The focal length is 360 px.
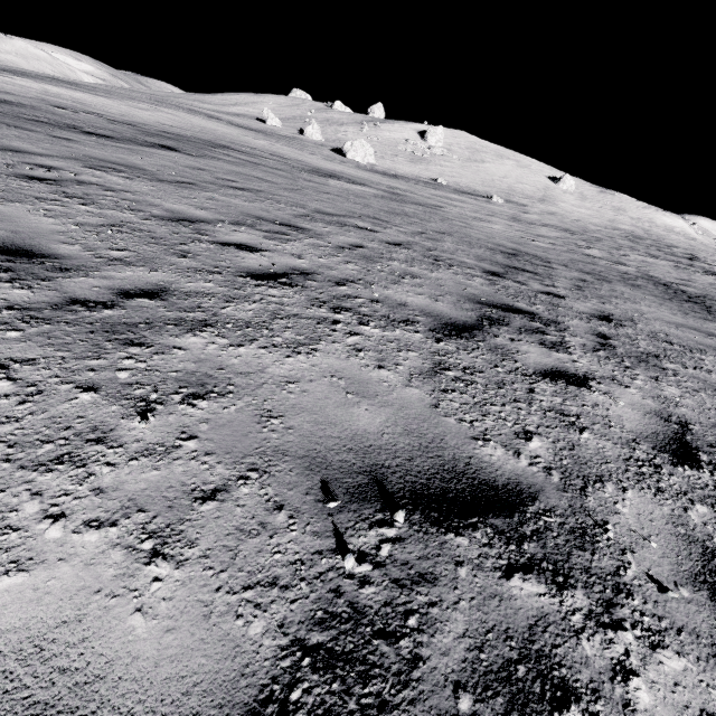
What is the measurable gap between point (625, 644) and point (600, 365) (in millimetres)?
3398

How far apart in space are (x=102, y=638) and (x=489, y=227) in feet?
61.0

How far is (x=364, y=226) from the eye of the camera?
8.37 m

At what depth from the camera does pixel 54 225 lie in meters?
3.80

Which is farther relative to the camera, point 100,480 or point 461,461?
point 461,461

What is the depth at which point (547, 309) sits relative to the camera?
19.2 feet

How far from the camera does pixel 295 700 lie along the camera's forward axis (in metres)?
1.04

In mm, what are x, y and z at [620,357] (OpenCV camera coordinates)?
(3343, -7, 4562)

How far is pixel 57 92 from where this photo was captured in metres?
19.7

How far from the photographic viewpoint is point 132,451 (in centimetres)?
162

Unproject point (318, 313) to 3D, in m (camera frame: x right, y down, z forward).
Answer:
(-0.38, -0.42, 3.42)

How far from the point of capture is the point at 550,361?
3.83 meters

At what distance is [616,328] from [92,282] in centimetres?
710

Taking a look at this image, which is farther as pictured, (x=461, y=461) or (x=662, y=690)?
(x=461, y=461)

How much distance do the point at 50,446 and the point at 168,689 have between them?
111 centimetres

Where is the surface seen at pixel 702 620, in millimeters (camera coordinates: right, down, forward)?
(1510, 1151, 1571)

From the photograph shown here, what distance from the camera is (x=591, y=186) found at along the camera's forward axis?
72688 mm

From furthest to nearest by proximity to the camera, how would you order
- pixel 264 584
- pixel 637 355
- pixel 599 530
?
pixel 637 355 → pixel 599 530 → pixel 264 584

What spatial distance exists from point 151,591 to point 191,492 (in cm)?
38

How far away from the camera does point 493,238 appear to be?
13.6m

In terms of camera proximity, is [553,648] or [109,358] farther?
[109,358]

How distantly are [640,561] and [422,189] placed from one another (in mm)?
30763

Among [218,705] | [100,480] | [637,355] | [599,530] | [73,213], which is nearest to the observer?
[218,705]
